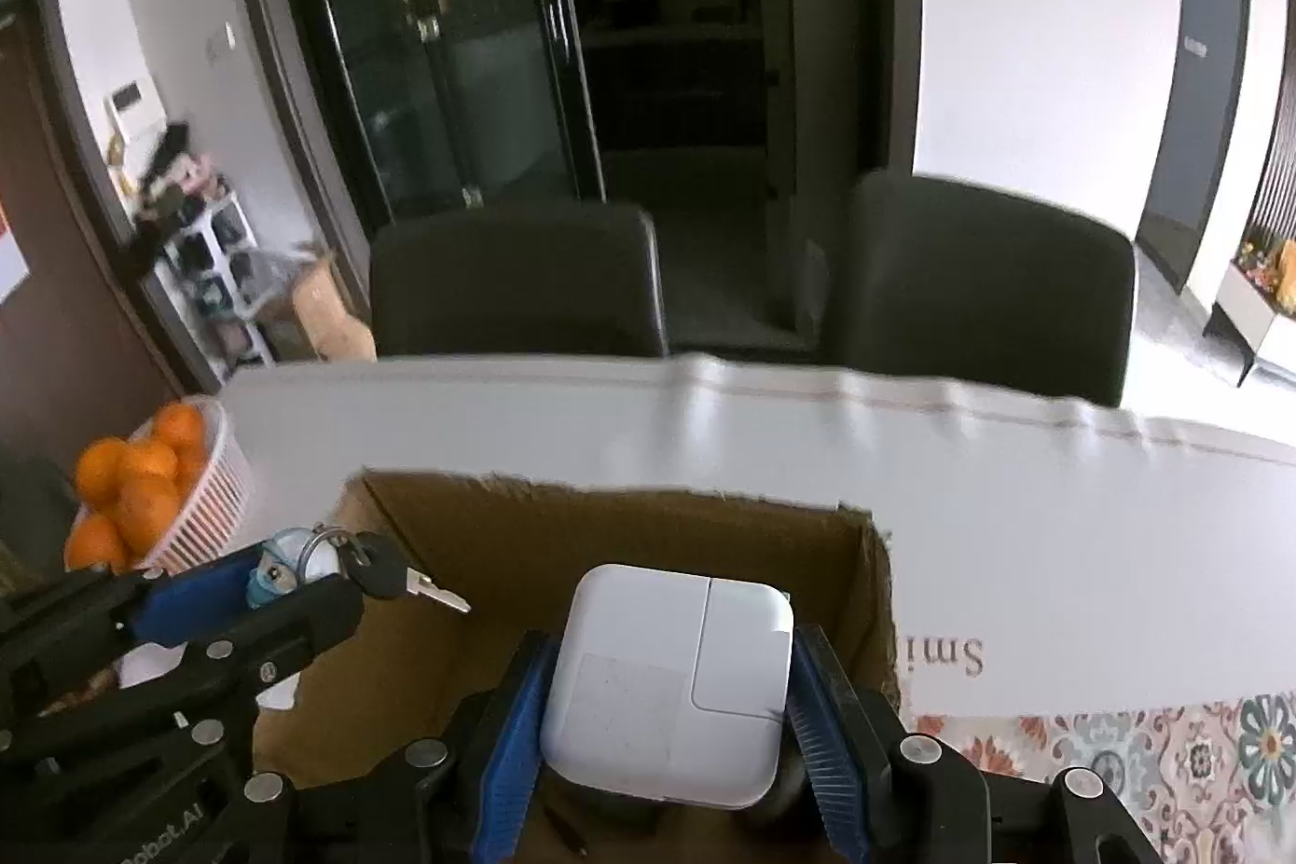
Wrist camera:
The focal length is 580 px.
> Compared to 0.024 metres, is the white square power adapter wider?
yes
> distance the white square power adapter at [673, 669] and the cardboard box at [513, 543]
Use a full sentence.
The vector from the white square power adapter at [673, 669] to the cardboard box at [513, 543] has a length of 0.172 metres.
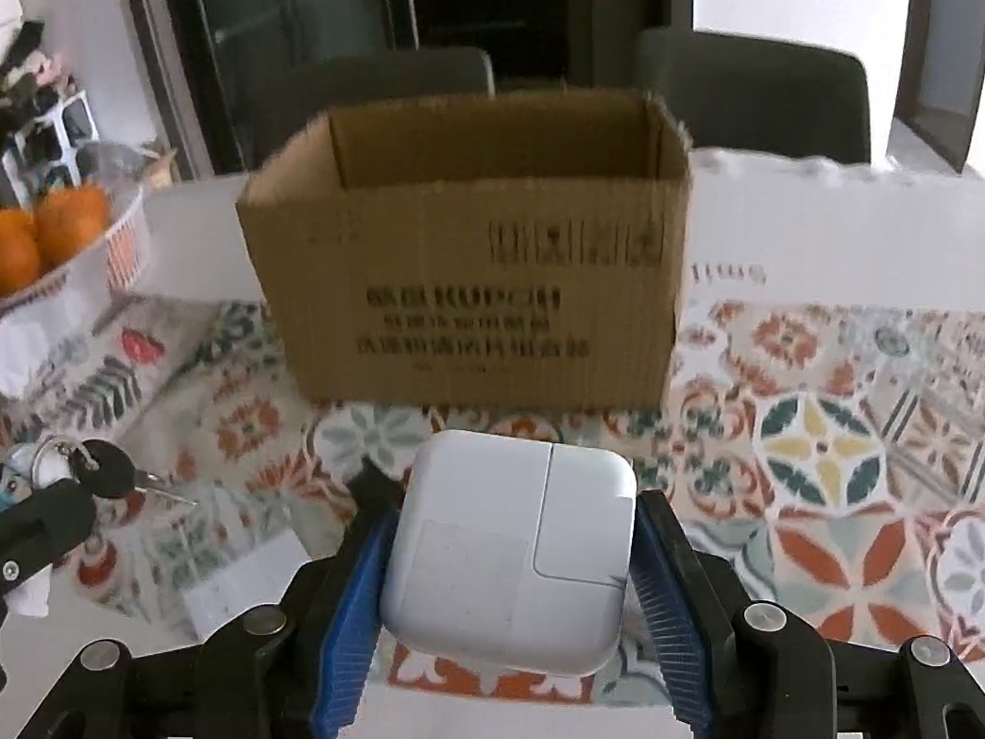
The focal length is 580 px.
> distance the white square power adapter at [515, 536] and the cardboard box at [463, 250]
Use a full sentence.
The vector from the white square power adapter at [515, 536] to the cardboard box at [463, 250] has a length of 0.196 metres.
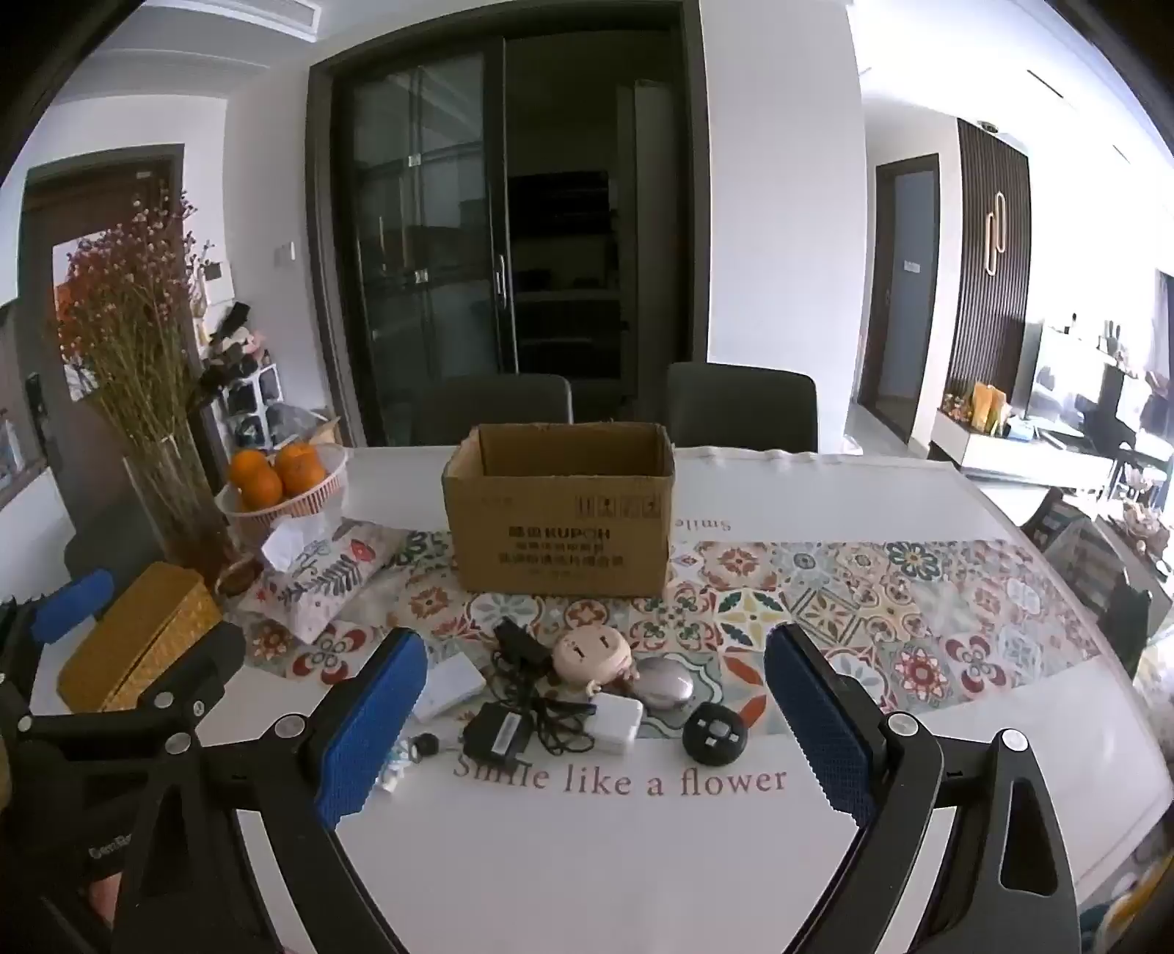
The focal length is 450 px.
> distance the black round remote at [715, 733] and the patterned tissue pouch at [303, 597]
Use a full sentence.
The vector from the black round remote at [715, 733] to the patterned tissue pouch at [303, 597] has a length of 0.439 metres.
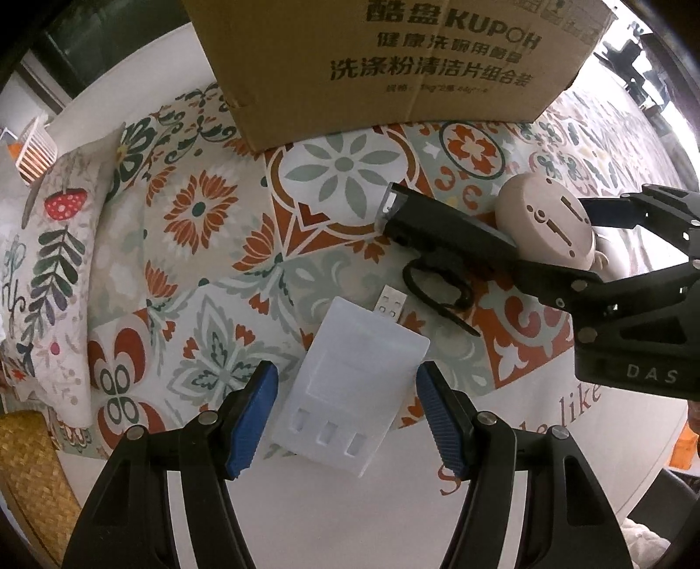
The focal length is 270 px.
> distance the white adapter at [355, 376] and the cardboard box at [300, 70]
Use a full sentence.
The vector from the white adapter at [355, 376] to the cardboard box at [300, 70] has a length of 0.142 metres.
